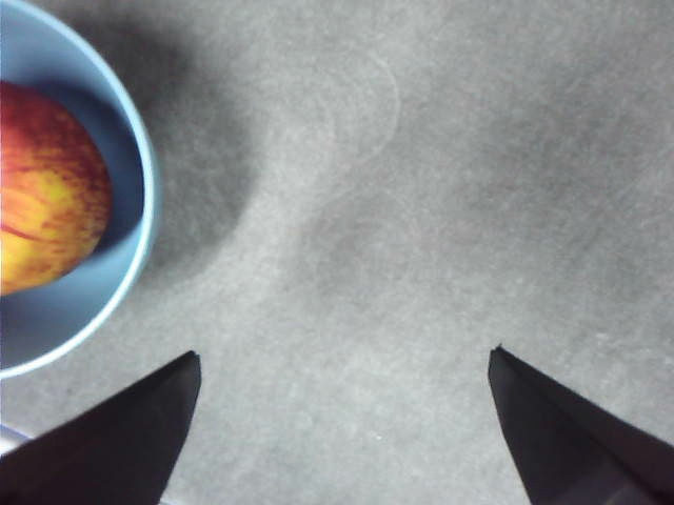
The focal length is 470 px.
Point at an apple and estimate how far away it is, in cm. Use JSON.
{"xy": [42, 189], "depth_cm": 14.1}
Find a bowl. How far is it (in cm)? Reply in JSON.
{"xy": [123, 159], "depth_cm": 19.4}
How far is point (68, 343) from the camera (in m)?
0.151
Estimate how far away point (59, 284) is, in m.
0.189
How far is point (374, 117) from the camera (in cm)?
20.6
